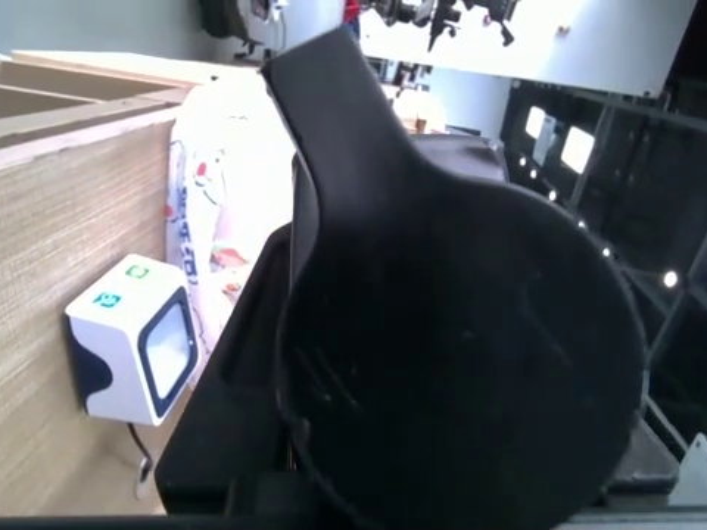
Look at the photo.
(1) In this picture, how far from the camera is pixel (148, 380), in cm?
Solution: Roughly 37.6 cm from the viewpoint.
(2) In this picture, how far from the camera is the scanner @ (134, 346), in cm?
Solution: Roughly 35.5 cm from the viewpoint.
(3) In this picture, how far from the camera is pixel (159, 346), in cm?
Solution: Roughly 39.0 cm from the viewpoint.
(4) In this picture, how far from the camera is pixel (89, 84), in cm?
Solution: Roughly 88.7 cm from the viewpoint.
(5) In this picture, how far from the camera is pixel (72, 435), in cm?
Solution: Roughly 39.2 cm from the viewpoint.
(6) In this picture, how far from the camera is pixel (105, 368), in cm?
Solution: Roughly 36.4 cm from the viewpoint.
